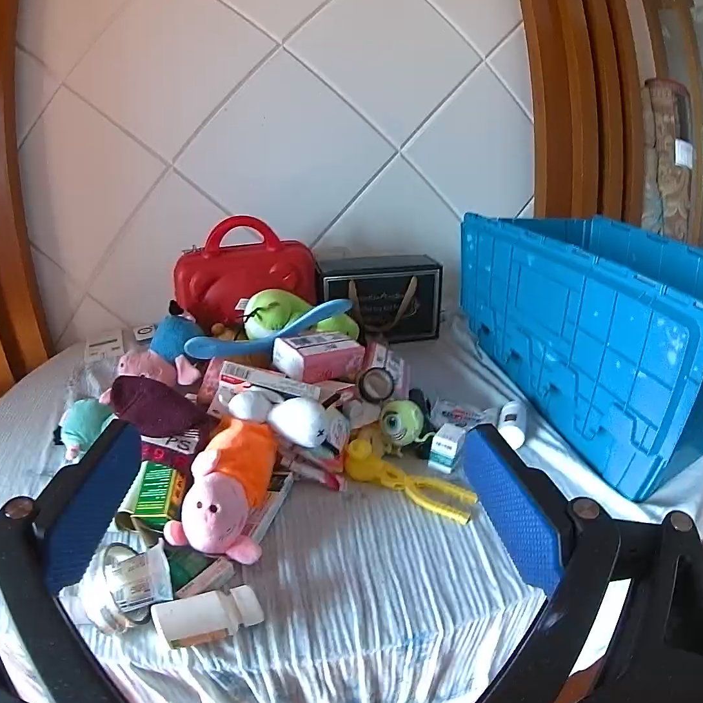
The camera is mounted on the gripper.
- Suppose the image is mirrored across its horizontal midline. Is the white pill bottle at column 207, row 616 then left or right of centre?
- Left.
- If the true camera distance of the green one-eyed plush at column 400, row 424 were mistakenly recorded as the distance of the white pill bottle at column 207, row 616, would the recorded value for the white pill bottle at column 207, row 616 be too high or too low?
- Too high.
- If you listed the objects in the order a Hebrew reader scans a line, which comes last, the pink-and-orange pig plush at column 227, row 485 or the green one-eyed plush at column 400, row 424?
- The pink-and-orange pig plush.
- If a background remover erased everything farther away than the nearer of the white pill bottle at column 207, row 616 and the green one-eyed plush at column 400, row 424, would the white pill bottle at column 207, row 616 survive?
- Yes.
